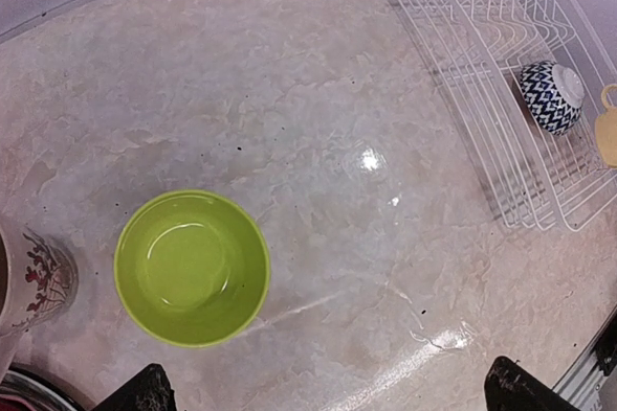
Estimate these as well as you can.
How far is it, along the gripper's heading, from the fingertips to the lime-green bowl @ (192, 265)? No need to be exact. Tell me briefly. 17 centimeters along the approach axis.
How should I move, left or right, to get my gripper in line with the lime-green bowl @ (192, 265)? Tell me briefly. Left.
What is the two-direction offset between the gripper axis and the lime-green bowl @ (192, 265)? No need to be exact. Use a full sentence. The gripper should go 11 centimeters to the left and 8 centimeters down.
